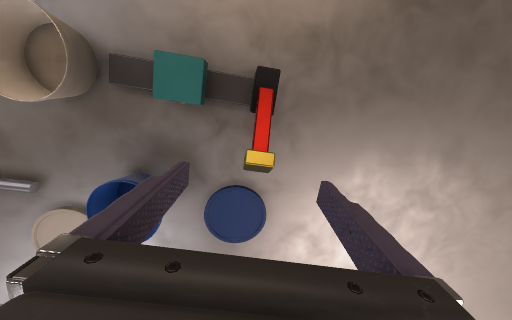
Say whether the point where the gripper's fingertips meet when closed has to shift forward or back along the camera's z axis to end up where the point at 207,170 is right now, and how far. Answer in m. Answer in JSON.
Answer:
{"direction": "forward", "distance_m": 0.098}

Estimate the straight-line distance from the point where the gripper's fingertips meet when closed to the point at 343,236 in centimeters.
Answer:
9.2

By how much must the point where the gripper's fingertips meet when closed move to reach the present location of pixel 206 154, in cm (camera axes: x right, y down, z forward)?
(-6.9, -3.0, 9.2)

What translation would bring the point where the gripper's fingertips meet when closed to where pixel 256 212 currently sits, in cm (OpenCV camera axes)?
(0.2, 5.7, 11.1)

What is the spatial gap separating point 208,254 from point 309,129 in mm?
256

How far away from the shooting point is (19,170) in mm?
289

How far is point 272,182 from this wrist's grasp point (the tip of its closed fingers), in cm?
11.2

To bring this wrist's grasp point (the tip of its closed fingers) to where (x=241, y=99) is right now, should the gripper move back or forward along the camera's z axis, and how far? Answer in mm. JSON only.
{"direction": "forward", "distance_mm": 66}

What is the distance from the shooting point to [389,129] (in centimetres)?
30.6

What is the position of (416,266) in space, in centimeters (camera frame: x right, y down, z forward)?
(7.6, 5.1, 9.9)

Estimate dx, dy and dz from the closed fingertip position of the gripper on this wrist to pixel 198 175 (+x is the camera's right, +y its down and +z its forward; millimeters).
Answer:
(-83, 0, 99)

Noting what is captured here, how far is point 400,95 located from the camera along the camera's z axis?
0.294m

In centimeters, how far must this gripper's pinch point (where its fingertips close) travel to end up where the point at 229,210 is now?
12.6

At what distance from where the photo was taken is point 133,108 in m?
0.277

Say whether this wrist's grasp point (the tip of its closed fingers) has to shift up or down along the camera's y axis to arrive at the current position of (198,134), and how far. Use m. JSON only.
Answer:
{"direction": "up", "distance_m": 0.058}

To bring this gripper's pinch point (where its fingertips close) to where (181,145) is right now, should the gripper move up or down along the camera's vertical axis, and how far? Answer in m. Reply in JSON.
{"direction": "up", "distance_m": 0.043}

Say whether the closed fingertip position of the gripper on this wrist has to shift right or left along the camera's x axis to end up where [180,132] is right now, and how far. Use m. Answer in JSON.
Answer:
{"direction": "left", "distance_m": 0.103}

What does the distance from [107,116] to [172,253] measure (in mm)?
282

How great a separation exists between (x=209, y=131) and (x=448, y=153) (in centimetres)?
36.2

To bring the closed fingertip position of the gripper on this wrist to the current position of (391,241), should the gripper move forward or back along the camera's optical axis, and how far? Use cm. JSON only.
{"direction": "back", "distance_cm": 8.9}
